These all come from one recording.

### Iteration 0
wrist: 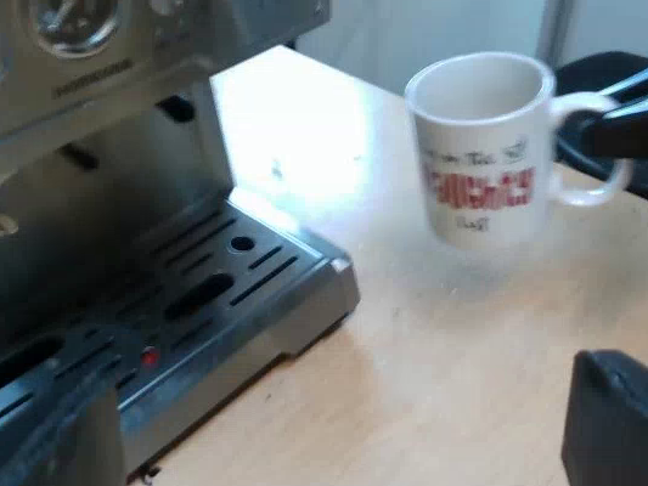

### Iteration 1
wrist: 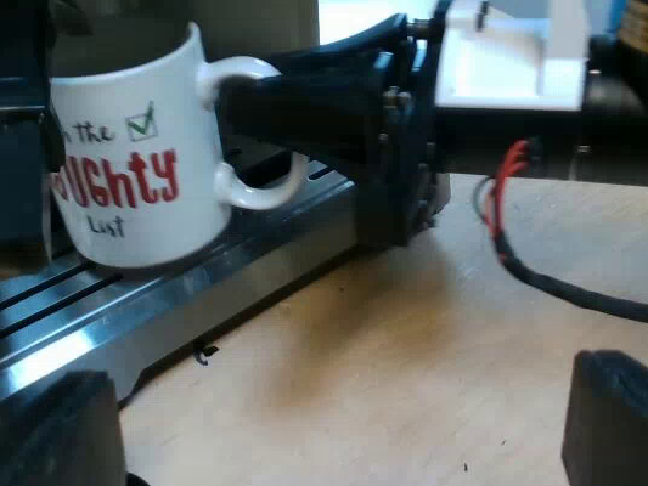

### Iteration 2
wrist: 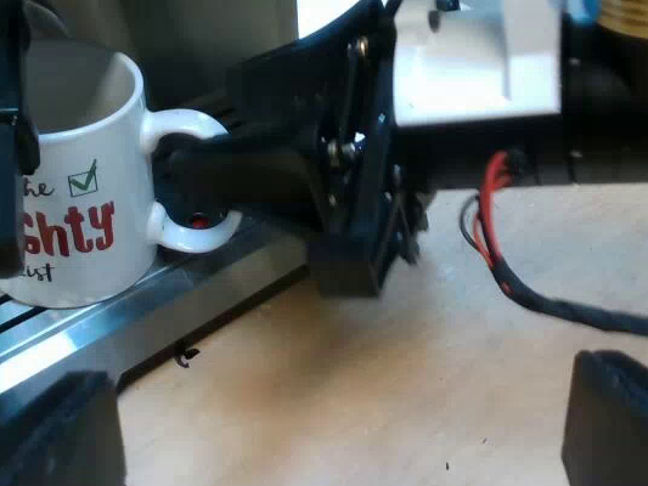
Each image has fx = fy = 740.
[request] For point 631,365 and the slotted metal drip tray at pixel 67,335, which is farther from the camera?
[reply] the slotted metal drip tray at pixel 67,335
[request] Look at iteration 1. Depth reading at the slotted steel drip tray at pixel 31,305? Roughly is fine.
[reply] 34 centimetres
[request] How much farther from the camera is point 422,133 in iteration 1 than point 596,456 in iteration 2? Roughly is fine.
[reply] 16 centimetres
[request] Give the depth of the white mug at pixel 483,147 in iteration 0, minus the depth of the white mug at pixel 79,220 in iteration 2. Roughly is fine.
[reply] 9 centimetres
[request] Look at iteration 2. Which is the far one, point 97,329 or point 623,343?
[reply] point 623,343
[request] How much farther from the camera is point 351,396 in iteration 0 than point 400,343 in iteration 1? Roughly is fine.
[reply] 8 centimetres
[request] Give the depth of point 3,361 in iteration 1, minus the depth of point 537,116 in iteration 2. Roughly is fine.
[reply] 9 centimetres
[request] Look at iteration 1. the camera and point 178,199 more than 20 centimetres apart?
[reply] yep
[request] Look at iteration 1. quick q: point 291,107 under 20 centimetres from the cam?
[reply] nope
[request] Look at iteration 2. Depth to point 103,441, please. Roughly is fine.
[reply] 11 centimetres
